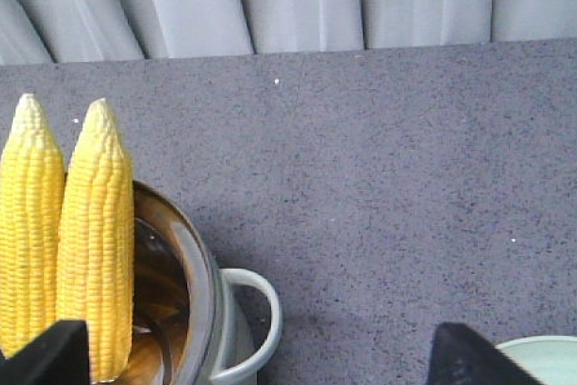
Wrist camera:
For a grab at the centre of this view, which way should the robot correct to get the corn, right or left? Answer in JSON. -> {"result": "left"}
As a diptych made by cutting this image in two, which panel omits the corn, left or right? Answer in JSON. -> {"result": "right"}
